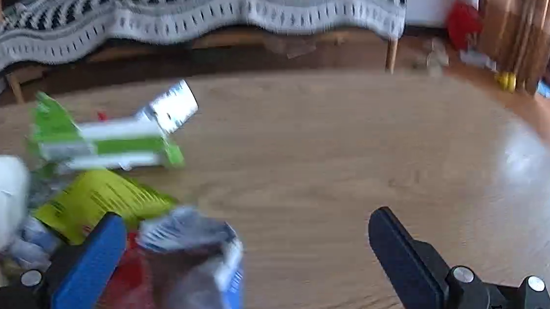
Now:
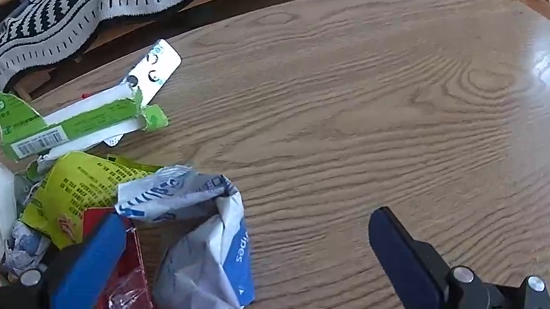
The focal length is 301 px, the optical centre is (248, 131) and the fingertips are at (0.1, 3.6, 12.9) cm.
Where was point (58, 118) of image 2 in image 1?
[94, 134]
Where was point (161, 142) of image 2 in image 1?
[173, 177]
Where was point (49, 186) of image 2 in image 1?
[76, 194]
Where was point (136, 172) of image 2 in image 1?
[156, 199]
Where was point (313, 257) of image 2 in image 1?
[296, 292]
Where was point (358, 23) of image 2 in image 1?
[356, 105]
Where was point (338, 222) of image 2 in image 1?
[320, 267]
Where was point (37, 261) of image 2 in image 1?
[47, 258]
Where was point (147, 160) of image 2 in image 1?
[161, 190]
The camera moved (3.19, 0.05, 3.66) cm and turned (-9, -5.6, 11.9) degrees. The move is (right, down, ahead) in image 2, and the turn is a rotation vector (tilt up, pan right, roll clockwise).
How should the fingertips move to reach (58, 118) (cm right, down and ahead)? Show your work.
In image 1: (94, 134)
Lens distortion: too large to triangulate
Depth ~ 17.0 cm
Right of the camera ~ -12.6 cm
Down from the camera ~ -0.9 cm
From the fingertips = (right, down, depth) - fingertips = (-12.6, -0.9, 17.0) - (0.1, 3.6, 12.9) = (-12.7, -4.5, 4.1) cm
Would the fingertips close on that exact spot? no
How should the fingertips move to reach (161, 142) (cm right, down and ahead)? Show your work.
In image 1: (173, 177)
Lens distortion: small
Corrected for the turn = (173, 177) rotated by (9, 5.6, -11.9) degrees = (210, 140)
Parallax in x = 210 - 161 = 49 px
Pixels from centre = 210 - 248 = -38 px
Depth = (focal length * move right - pixels from centre * move ahead) / parallax = (301 * 3.19 - (-38) * 3.66) / 49 = (960.19 - (-139.08)) / 49 = 1099.27 / 49 = 22.4 cm
Right of the camera ~ -6.7 cm
Down from the camera ~ 0.8 cm
From the fingertips = (right, down, depth) - fingertips = (-6.7, 0.8, 22.4) - (0.1, 3.6, 12.9) = (-6.8, -2.8, 9.5) cm
Would the fingertips close on that exact spot? no
